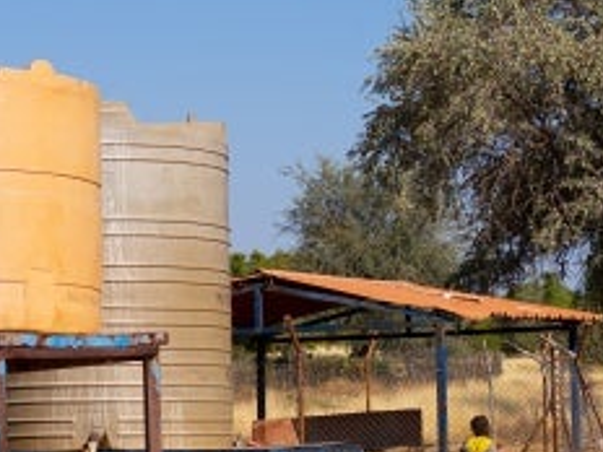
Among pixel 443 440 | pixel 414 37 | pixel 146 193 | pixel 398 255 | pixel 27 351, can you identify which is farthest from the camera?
pixel 398 255

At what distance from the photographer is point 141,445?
57.9 ft

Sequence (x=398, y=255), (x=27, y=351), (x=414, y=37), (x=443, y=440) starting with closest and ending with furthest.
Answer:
1. (x=27, y=351)
2. (x=443, y=440)
3. (x=414, y=37)
4. (x=398, y=255)

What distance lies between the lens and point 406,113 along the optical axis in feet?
105

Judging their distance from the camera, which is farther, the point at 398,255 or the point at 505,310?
the point at 398,255

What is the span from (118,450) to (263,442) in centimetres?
371

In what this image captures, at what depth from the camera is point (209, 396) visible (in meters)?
18.4

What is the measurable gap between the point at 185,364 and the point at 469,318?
4018mm

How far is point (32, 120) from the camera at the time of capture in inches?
578

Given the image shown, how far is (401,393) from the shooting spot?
2128 inches

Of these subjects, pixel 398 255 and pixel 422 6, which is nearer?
pixel 422 6

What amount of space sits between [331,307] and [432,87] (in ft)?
26.1

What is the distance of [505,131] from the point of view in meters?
30.8

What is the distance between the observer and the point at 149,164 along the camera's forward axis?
18106 millimetres

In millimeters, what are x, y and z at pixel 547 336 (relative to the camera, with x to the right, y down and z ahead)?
(2578, 1159, 22355)

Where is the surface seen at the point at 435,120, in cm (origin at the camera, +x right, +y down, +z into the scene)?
(194, -152, 3098)

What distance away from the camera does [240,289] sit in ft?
73.3

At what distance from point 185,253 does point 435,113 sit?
43.3 ft

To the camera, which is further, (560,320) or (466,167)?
(466,167)

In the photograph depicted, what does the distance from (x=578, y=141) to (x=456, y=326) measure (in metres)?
8.36

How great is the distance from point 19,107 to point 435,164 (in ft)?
57.8

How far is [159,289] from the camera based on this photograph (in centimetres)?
1808

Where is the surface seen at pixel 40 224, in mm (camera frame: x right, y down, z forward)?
(-1779, -8, 14620)
